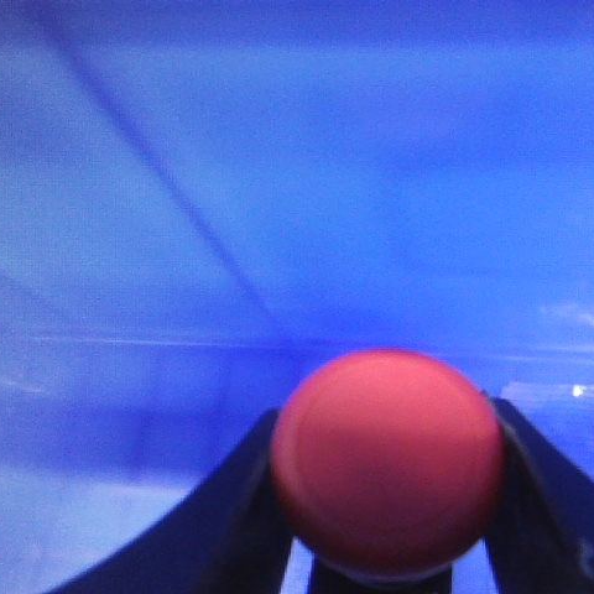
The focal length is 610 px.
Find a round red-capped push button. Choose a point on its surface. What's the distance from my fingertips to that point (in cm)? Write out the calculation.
Where the fingertips would meet: pixel (390, 450), depth ≈ 11.7 cm
Round red-capped push button: pixel (387, 452), depth ≈ 9.4 cm
Ahead = object depth − fingertip depth = 9.4 − 11.7 = -2.3 cm
Right of the fingertips ≈ -0.1 cm
Down from the fingertips ≈ -0.6 cm
Total distance = √(ahead² + right² + down²) = √((-2.3)² + (-0.1)² + (-0.6)²) = 2.4 cm
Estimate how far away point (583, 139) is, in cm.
9.5
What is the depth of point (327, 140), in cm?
10.0
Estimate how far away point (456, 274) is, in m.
0.14
